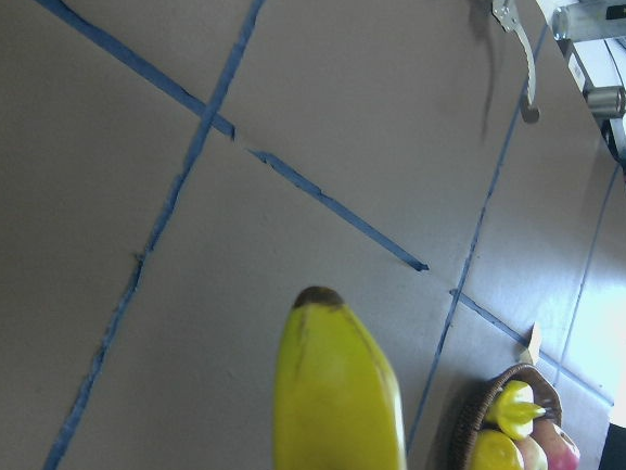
<question>Compute the depth of the surface at column 586, row 414 in camera coordinates. Measure in centimetres. Digits only.</question>
<answer>102.1</answer>
<question>How far is the surface at column 463, row 371 from where the picture was taken, in centimetres? Digits only.</question>
<answer>64.8</answer>
<question>Say whether the surface at column 577, row 197 is located less than 200cm from the camera that shot this. True or false?</question>
<answer>true</answer>
<question>What depth does the camera see the surface at column 454, row 193 at, in centimetres? Digits only.</question>
<answer>58.6</answer>
<question>how far is the surface at column 463, row 371 from the surface at column 248, row 244 in real life
Measure in centimetres. Digits only.</question>
<answer>39.1</answer>
